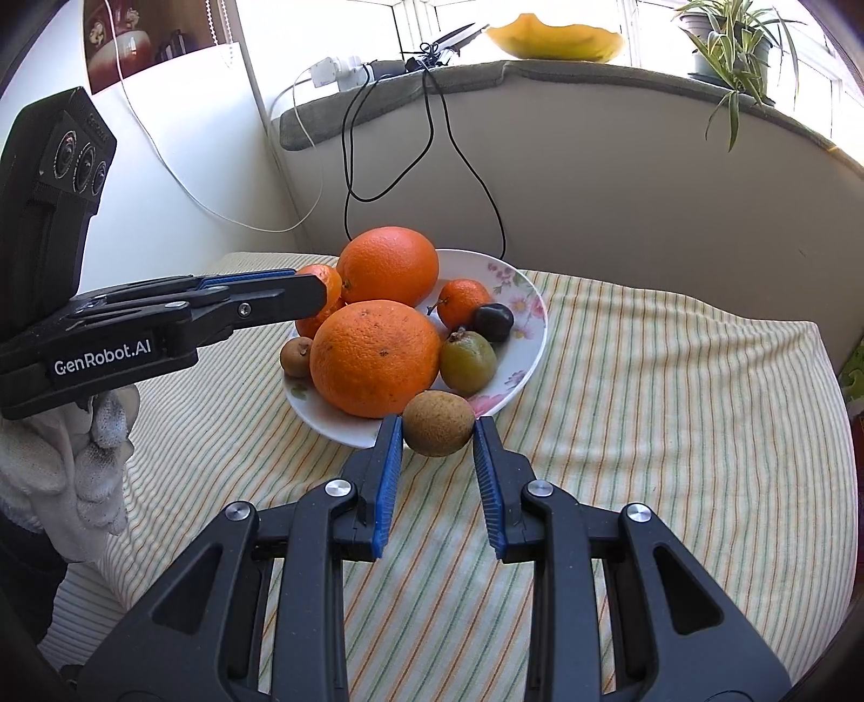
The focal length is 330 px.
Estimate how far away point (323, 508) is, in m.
0.07
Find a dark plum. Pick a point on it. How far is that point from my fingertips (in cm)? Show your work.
Where the fingertips would meet: pixel (437, 433), depth ~ 12.9 cm
Dark plum: pixel (493, 322), depth ~ 20.0 cm
Forward = object depth - fingertip depth = 20.0 - 12.9 = 7.1 cm
Right of the fingertips ~ 3.5 cm
Down from the fingertips ~ -4.8 cm
Total distance = sqrt(forward**2 + right**2 + down**2) = sqrt(7.1**2 + 3.5**2 + (-4.8)**2) = 9.3 cm
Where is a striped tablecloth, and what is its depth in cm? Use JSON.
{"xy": [675, 409], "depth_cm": 16.1}
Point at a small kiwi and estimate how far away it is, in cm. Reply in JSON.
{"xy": [295, 357], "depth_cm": 18.8}
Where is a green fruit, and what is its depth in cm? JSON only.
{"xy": [468, 360], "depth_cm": 17.3}
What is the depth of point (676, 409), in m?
0.16
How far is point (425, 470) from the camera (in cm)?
17.0
